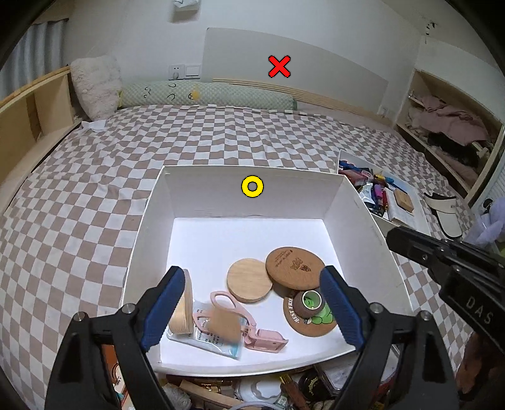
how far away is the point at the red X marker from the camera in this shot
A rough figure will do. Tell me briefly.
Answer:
Roughly 79 centimeters from the viewpoint.
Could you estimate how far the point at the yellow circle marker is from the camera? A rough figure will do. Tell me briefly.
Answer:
Close to 31 centimeters.
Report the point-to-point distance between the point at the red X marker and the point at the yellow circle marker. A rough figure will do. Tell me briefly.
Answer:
Somewhere around 89 centimeters.
